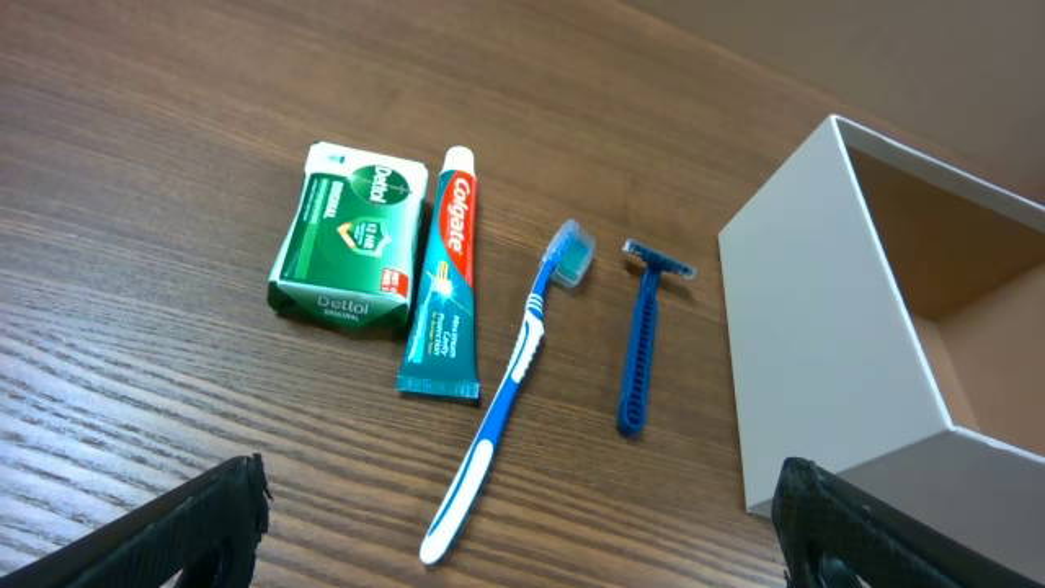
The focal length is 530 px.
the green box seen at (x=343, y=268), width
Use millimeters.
51 millimeters
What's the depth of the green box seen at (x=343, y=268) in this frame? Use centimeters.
21.6 centimeters from the camera.
